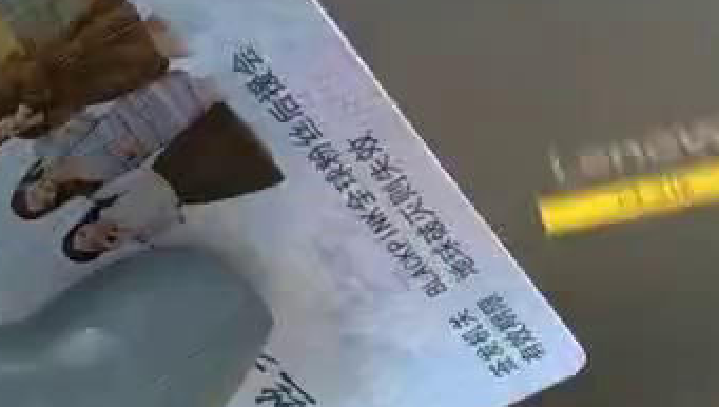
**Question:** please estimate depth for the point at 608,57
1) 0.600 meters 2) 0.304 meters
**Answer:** 2

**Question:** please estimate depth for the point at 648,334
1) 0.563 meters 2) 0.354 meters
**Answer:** 2

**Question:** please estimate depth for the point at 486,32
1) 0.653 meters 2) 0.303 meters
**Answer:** 2

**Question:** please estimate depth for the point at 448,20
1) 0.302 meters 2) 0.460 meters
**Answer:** 1

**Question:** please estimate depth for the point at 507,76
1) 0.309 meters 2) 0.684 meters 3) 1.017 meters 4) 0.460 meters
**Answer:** 1

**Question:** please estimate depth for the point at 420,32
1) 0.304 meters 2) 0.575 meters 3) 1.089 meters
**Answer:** 1

